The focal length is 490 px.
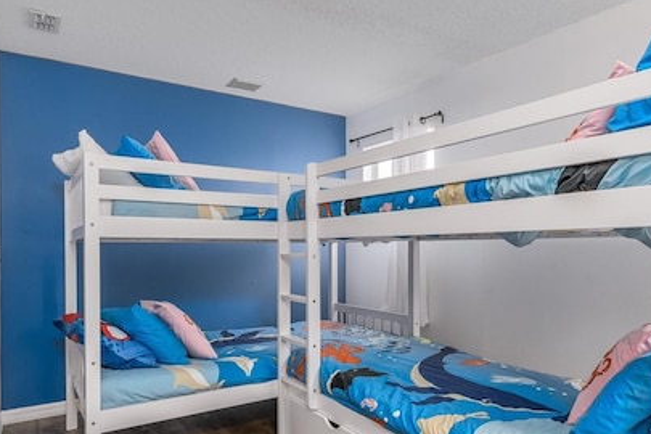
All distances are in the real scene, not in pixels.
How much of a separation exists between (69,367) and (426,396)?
2.35 m

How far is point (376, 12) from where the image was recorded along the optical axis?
2723 millimetres

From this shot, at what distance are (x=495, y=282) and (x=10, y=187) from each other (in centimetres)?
326

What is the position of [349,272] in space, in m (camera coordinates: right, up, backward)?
(0.23, -0.52, -4.47)

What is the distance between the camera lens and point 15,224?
324 centimetres

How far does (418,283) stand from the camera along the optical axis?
11.4 feet

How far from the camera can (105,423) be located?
2215 millimetres

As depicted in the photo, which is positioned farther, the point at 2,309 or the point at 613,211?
the point at 2,309

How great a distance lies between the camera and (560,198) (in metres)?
1.33

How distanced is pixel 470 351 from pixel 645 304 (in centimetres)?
123

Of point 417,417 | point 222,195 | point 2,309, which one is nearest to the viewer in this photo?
point 417,417

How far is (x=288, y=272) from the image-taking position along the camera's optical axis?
2.69m

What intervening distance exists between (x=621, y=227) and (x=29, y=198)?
344 cm

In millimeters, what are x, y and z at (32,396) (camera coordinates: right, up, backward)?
(-1944, -1199, -3203)

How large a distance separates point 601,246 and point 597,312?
37 cm

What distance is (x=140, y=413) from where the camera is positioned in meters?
2.30

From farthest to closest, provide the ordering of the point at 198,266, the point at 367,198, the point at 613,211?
the point at 198,266 > the point at 367,198 > the point at 613,211

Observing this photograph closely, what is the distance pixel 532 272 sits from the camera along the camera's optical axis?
2974 mm

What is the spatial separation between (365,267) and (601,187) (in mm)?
3107

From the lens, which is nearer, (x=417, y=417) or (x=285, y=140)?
(x=417, y=417)

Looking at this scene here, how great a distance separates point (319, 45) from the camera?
10.4 feet

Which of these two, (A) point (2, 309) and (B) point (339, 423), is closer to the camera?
(B) point (339, 423)

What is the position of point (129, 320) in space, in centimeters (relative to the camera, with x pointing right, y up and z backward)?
(-103, -55, -256)
